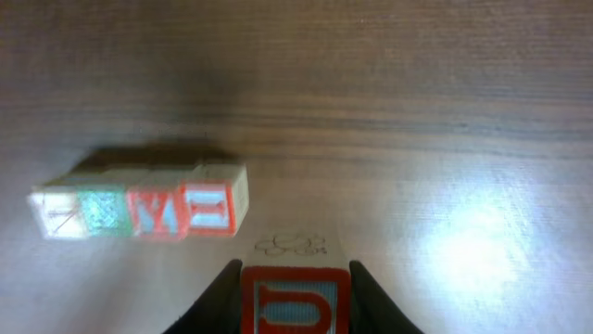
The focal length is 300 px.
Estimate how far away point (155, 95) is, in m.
0.170
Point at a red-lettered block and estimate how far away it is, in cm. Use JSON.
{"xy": [295, 274], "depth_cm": 7.2}
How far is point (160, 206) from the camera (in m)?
0.157
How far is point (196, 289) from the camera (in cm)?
22.2
